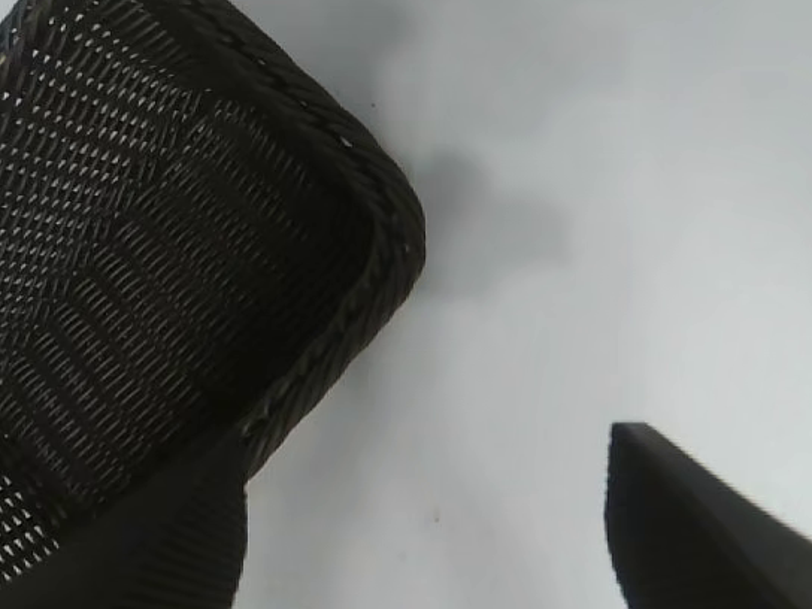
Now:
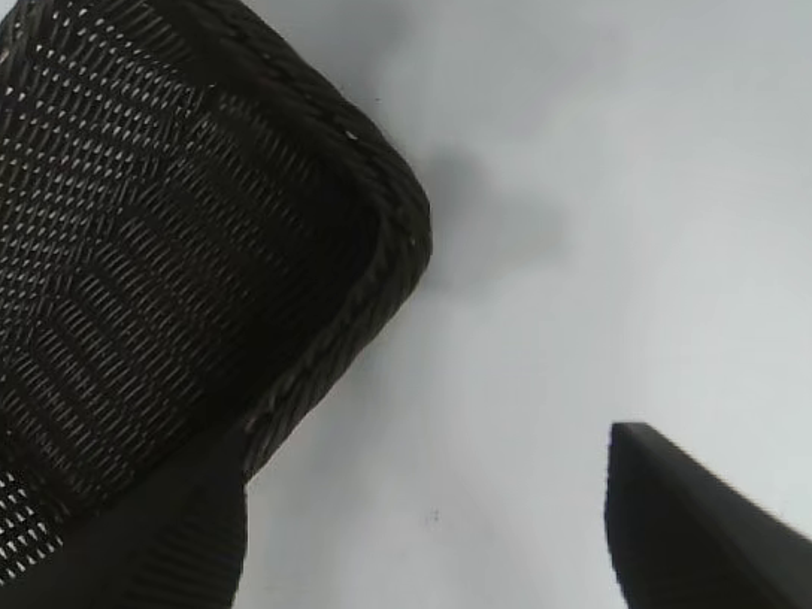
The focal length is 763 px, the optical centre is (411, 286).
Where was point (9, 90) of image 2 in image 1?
[6, 95]
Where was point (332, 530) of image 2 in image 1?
[330, 534]
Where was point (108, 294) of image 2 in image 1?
[105, 298]
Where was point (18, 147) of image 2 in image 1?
[14, 151]
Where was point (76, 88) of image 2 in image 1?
[73, 93]
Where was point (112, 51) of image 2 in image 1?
[109, 56]
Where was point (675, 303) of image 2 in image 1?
[673, 304]
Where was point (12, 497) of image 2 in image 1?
[9, 501]
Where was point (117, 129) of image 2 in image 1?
[113, 133]
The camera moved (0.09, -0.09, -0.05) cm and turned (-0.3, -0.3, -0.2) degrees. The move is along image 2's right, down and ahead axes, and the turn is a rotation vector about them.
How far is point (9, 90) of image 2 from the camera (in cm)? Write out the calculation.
Match in image 1: (6, 95)
Lens distortion: small
Without the rotation = (6, 95) rotated by (0.3, 0.3, 0.2) degrees = (11, 90)
Parallax in x = 11 - 9 = 2 px, too small to triangulate
Depth: about 30.2 cm
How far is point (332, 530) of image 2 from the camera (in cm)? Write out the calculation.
Match in image 1: (330, 534)
Lens distortion: small
Without the rotation = (330, 534) rotated by (0.3, 0.3, 0.2) degrees = (333, 529)
Parallax in x = 333 - 332 = 1 px, too small to triangulate
Depth: about 33.5 cm
